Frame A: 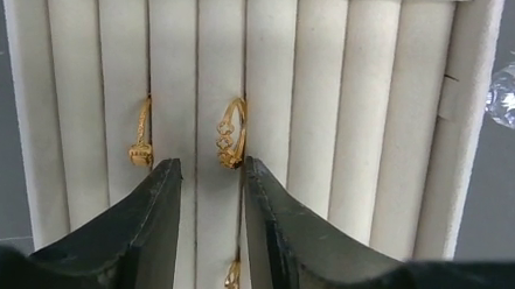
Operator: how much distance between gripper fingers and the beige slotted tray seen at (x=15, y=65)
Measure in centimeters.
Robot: About 7 centimeters
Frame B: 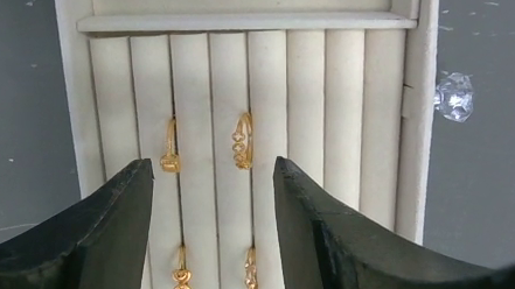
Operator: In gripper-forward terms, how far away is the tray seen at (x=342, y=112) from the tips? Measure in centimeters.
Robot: About 3 centimeters
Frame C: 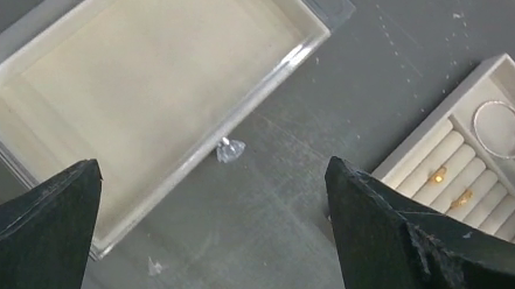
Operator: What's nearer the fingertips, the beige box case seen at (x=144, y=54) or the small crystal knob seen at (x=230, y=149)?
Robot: The small crystal knob
